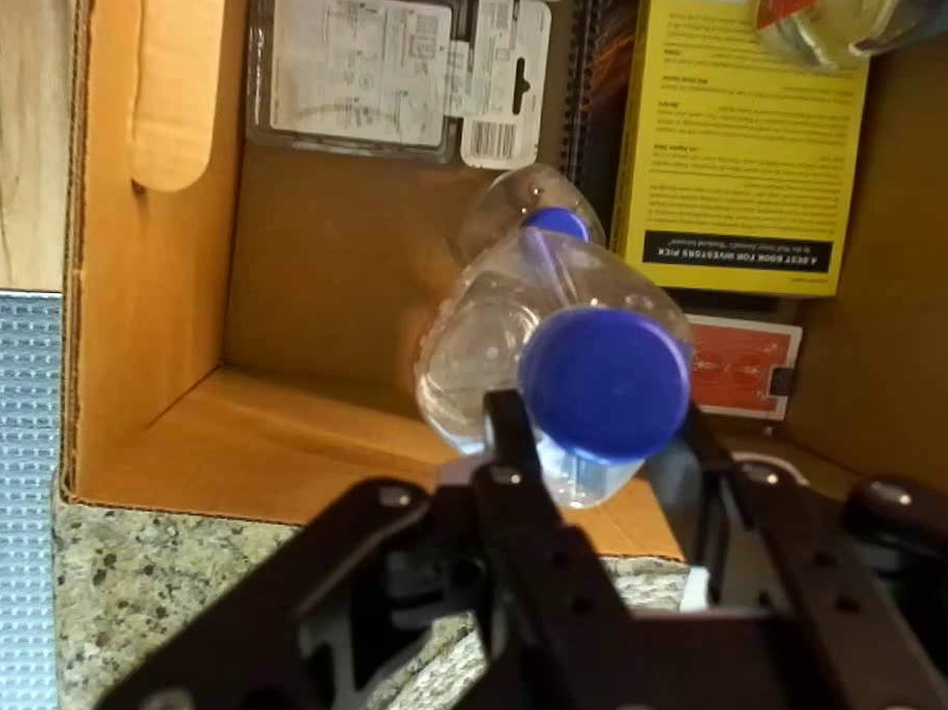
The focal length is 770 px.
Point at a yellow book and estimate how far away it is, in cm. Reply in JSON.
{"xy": [740, 183], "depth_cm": 47.3}
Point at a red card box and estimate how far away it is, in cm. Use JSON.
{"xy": [744, 368], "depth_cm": 51.9}
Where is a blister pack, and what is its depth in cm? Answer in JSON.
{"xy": [361, 73], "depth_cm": 45.8}
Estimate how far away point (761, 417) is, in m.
0.528
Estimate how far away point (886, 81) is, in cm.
45.9
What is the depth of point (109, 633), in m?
0.422
